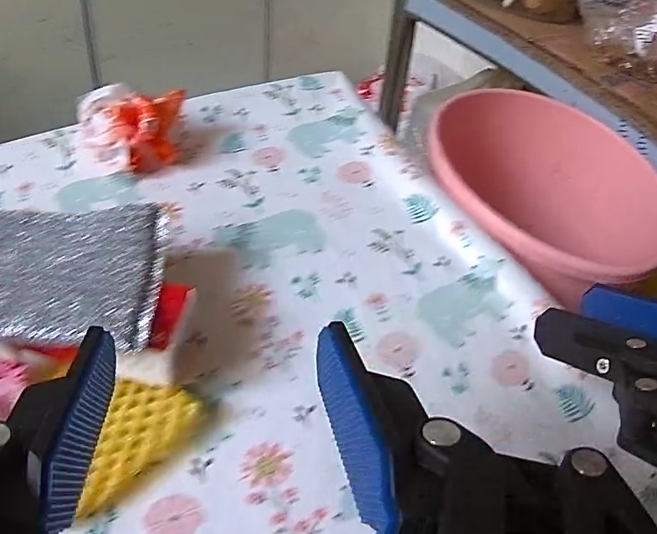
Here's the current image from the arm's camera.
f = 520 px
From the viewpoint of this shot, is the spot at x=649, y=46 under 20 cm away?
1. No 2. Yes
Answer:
1
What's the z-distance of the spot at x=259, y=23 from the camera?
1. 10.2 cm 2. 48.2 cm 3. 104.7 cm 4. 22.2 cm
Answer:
3
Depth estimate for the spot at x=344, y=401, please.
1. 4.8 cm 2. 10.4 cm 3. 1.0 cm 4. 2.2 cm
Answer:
2
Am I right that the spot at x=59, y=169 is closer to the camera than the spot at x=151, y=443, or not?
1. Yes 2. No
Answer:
2
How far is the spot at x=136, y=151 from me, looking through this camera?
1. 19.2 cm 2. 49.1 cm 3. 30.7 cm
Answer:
3
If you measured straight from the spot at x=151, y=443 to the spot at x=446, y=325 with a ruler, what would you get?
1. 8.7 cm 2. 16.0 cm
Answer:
2
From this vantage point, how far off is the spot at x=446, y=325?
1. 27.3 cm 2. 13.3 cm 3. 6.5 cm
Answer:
1
